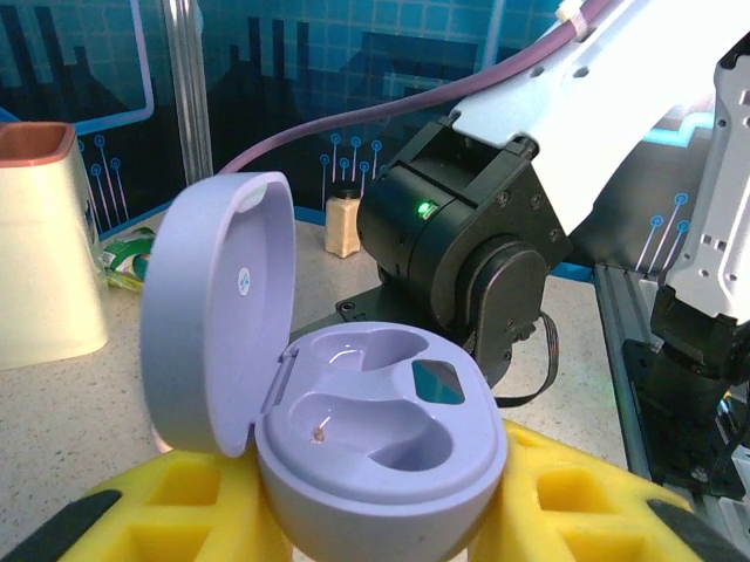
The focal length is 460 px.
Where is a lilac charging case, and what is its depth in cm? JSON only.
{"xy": [375, 439], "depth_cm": 7.2}
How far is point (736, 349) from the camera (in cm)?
37.3
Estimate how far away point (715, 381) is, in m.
0.403
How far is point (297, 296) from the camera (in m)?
0.580
